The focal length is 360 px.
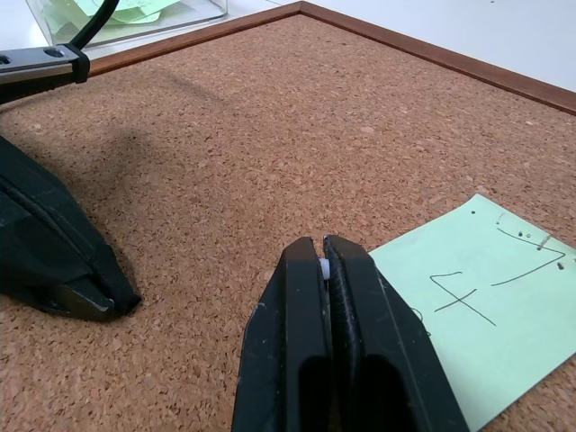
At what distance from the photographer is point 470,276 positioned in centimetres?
10.2

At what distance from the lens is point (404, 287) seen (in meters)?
0.101

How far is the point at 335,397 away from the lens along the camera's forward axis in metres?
0.068

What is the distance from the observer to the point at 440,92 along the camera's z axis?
0.179m

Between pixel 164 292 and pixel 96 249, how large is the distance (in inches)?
0.86

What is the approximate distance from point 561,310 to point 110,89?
0.710 feet

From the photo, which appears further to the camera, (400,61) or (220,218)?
(400,61)

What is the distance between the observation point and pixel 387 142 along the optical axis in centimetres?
15.0

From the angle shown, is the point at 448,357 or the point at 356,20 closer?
the point at 448,357

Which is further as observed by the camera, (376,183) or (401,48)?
(401,48)

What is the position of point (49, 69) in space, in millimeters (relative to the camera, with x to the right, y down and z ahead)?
(-85, -53, 126)

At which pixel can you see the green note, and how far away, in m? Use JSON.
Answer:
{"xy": [481, 292], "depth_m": 0.098}

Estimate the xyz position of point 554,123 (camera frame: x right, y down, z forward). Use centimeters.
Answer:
(12.2, -4.1, 15.7)

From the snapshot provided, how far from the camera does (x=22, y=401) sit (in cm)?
8.2

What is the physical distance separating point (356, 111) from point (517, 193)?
0.251ft

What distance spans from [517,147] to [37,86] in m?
0.188

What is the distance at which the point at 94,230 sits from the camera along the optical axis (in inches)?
3.90

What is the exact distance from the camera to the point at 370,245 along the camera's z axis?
112mm
